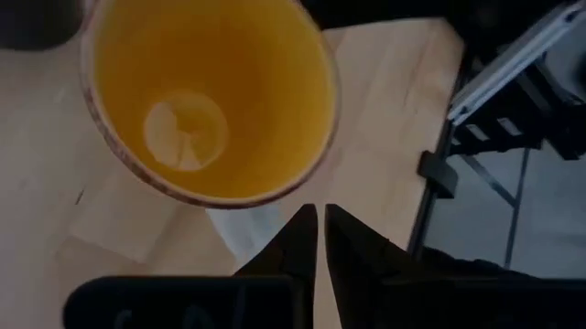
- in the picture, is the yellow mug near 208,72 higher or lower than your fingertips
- higher
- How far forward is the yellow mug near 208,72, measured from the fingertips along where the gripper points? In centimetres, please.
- 6.0cm
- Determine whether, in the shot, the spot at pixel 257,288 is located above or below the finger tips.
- below
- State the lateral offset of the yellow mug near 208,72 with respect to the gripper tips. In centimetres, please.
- 5.4cm to the left
